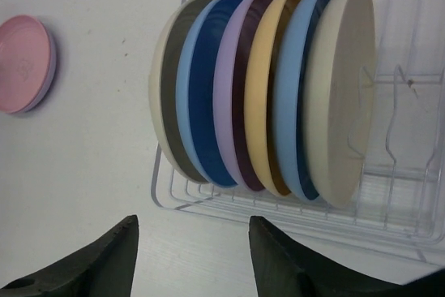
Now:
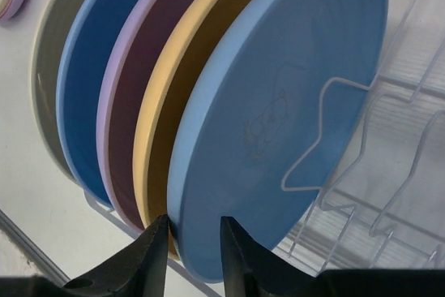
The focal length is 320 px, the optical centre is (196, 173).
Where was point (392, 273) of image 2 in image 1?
on the gripper
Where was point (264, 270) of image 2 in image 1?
on the gripper
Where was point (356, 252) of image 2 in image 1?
[371, 202]
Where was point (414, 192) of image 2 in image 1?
[394, 145]
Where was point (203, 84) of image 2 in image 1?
[291, 34]
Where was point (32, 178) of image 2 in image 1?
[48, 247]
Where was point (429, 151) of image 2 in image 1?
[392, 116]
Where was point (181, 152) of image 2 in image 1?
[286, 69]
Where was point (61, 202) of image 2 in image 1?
hidden
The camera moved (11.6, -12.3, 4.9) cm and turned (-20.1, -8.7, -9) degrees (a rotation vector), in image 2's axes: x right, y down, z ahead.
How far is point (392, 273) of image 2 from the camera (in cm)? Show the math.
Match in image 1: it moves with the camera, so can't triangulate
Depth ≈ 3.5 cm
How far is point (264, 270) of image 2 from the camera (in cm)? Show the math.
Match in image 1: it moves with the camera, so can't triangulate
Depth ≈ 8.2 cm
